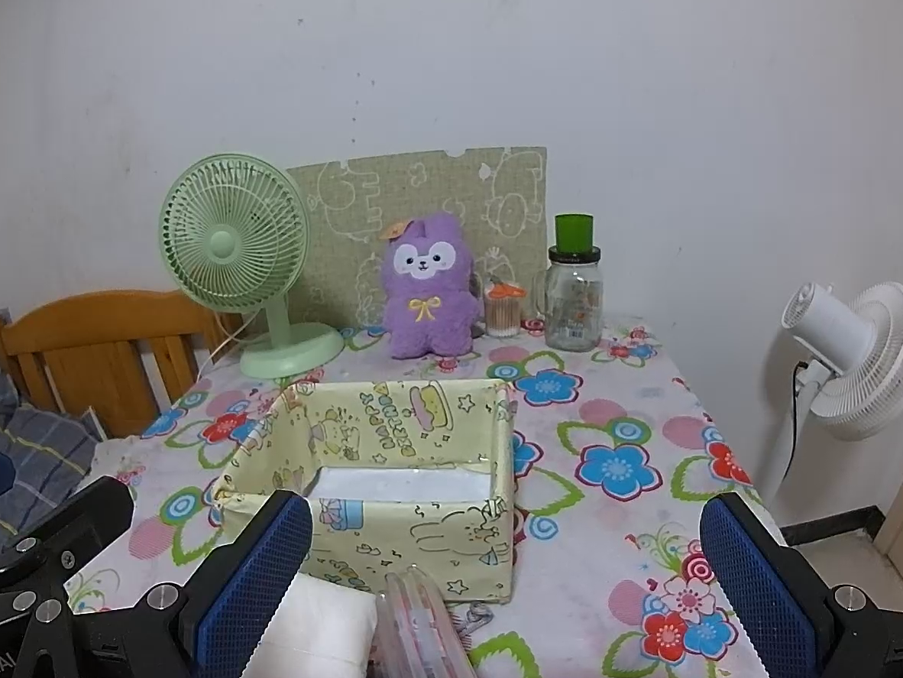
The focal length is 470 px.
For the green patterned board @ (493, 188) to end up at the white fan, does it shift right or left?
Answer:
right
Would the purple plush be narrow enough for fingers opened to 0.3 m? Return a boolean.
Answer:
True
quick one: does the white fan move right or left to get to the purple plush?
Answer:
left
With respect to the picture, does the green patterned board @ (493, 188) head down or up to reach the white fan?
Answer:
down
